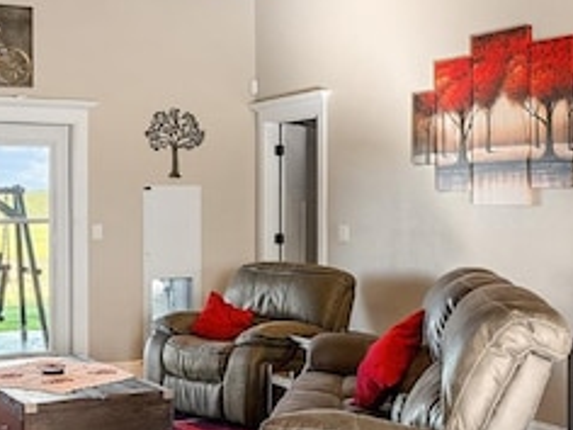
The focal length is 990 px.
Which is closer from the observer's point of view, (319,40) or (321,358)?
(321,358)

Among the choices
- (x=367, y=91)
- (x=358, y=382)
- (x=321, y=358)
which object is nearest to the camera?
(x=358, y=382)

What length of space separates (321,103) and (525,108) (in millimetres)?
2115

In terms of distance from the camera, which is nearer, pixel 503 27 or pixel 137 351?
pixel 503 27

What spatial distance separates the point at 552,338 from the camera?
129 inches

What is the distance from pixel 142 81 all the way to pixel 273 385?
307 centimetres

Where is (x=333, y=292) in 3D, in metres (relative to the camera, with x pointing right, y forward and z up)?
(0.29, 6.26, -0.49)

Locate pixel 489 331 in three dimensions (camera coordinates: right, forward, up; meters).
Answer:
(0.65, 3.26, -0.38)

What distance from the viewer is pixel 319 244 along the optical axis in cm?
741

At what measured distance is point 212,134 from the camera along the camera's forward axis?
8034mm

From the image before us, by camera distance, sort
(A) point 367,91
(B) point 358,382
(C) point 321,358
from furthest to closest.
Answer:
(A) point 367,91 > (C) point 321,358 > (B) point 358,382

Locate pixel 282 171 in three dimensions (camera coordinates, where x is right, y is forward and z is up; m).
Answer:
(-0.03, 8.26, 0.37)

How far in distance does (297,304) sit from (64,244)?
6.90 ft

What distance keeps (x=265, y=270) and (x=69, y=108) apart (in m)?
2.00

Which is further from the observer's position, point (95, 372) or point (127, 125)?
point (127, 125)

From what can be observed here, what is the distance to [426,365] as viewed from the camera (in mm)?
4219

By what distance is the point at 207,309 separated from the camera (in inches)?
254

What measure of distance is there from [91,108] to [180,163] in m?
0.87

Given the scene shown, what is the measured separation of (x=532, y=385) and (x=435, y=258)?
291 centimetres

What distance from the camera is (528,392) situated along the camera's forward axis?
331 centimetres

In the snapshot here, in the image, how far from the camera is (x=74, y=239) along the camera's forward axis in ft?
24.4

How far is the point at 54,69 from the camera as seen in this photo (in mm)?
7363

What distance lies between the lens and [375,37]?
6.70 meters
